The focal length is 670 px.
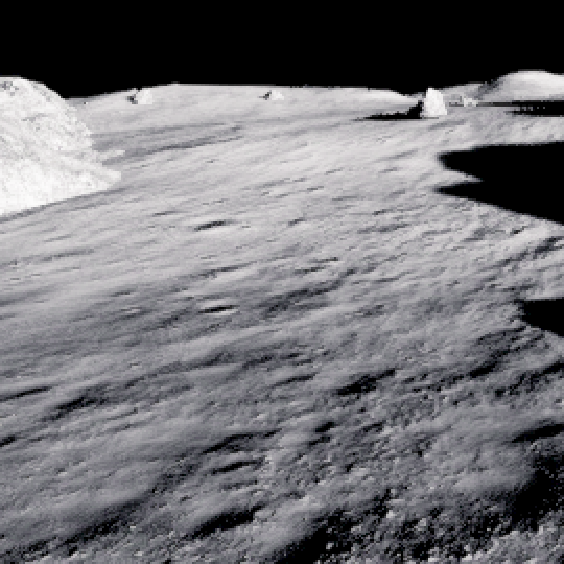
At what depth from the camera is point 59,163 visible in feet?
112

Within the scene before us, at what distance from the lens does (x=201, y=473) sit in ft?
27.7

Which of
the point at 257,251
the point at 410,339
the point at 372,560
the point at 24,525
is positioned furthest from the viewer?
the point at 257,251

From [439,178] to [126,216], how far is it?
12.8 m

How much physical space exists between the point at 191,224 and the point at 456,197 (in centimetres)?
1005

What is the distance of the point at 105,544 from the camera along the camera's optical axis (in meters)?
7.18

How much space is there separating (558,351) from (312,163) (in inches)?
885

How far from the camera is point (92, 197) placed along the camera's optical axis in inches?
1214

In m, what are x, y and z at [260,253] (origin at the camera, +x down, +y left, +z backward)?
(-0.96, 0.53, -20.51)

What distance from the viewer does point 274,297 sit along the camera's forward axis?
1624 cm

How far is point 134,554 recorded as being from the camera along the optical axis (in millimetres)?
6923

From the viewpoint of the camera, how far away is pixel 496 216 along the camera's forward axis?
22796 mm

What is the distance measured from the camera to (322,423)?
9.44m

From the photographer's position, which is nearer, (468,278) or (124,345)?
(124,345)

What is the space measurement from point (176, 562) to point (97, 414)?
438 centimetres

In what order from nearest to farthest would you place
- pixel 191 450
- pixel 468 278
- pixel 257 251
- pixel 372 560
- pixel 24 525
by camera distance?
pixel 372 560 < pixel 24 525 < pixel 191 450 < pixel 468 278 < pixel 257 251

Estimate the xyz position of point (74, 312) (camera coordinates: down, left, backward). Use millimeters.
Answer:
(446, 4426, -16588)

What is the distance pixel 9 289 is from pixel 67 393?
8.53m

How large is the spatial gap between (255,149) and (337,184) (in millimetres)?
8837

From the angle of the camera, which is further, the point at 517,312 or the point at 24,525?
the point at 517,312

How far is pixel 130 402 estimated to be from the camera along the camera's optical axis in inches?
435

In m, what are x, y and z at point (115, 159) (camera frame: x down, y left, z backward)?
(-6.87, 8.70, -37.89)

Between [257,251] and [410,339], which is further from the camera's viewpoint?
[257,251]
